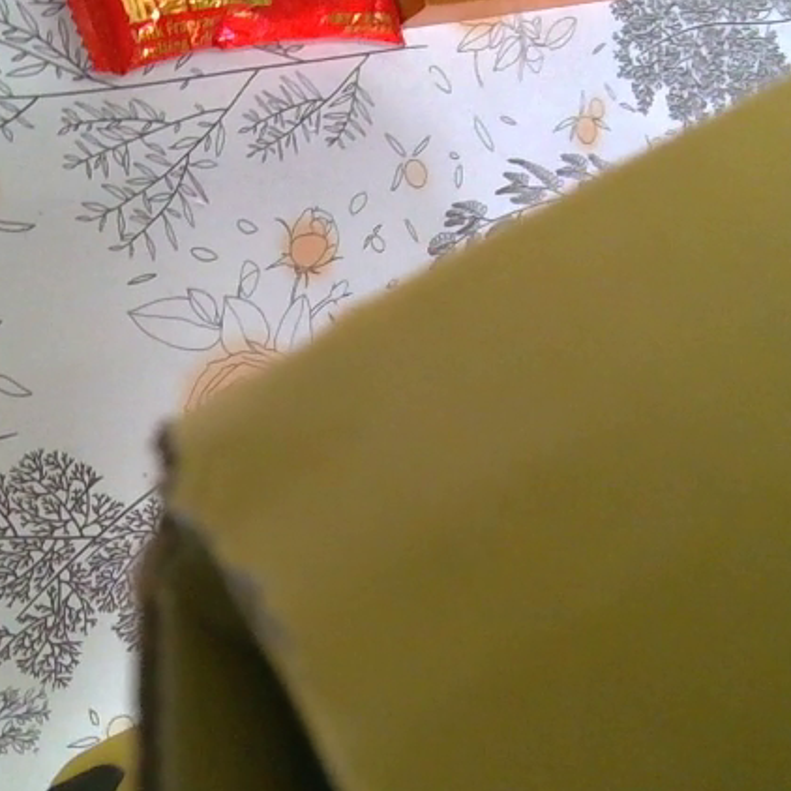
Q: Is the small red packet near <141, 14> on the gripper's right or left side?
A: left
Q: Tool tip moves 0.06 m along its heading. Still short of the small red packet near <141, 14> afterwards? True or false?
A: true
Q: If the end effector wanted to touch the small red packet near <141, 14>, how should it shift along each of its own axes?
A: 0.053 m to the left, 0.082 m up, 0.128 m forward
